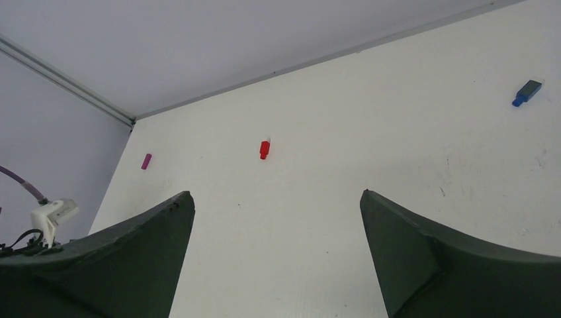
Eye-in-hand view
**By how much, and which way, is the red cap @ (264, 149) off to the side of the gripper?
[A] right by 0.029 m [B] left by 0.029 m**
B

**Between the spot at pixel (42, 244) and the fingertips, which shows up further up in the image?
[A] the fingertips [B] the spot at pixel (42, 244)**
A

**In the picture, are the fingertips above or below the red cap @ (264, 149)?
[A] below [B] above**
A

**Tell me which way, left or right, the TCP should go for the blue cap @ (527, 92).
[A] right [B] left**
A

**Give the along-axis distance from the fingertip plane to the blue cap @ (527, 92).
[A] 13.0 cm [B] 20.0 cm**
B

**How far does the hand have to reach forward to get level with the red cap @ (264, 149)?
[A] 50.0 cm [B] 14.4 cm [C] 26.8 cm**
C

